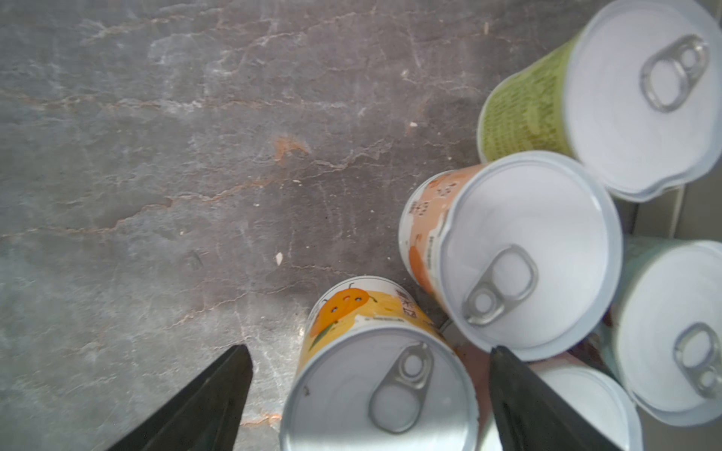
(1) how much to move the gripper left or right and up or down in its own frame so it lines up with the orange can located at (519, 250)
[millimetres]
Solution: Go 60 mm right and 34 mm up.
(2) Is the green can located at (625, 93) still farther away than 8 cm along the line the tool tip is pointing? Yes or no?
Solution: No
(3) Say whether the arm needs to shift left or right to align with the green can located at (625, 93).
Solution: Right, as far as I can tell.
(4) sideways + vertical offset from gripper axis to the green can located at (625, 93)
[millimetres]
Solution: Move 103 mm right and 84 mm up.
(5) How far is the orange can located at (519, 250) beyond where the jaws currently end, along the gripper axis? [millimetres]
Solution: I'd say 19 mm.
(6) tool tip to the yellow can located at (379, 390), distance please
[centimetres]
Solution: 1 cm away.
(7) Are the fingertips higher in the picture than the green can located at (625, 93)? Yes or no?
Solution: No.
